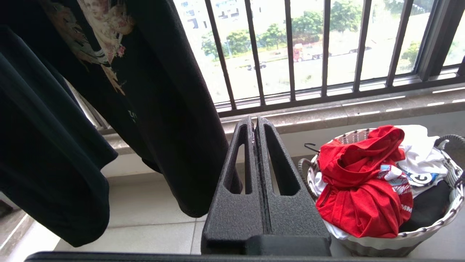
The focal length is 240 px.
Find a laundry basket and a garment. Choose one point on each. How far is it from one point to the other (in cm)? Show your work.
Laundry basket: at (372, 246), depth ≈ 62.6 cm
Garment: at (360, 205), depth ≈ 56.3 cm
Difference across the image ≈ 14.9 cm
Depth difference = 62.6 - 56.3 = 6.3 cm
Straight-line distance = √(difference across the image² + depth difference²) = √(14.9² + 6.3²) = 16.2 cm
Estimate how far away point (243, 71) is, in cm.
97.4
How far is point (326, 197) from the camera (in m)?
0.649
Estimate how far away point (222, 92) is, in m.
1.049
